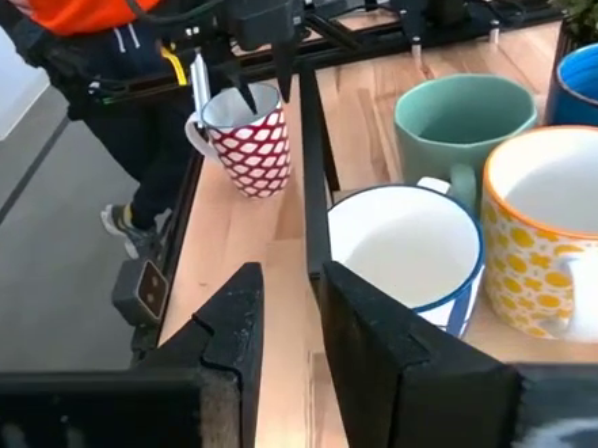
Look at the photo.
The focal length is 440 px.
Q1. Is the handle near <589, 266> inside a full-height crop that spans from the image's right edge to the gripper?
A1. yes

Q2. Suppose we store range-from-camera for the teal green mug near <463, 113> and the handle near <589, 266>. Which gets the minimum of the two ranges, the handle near <589, 266> or the teal green mug near <463, 113>?
A2. the handle

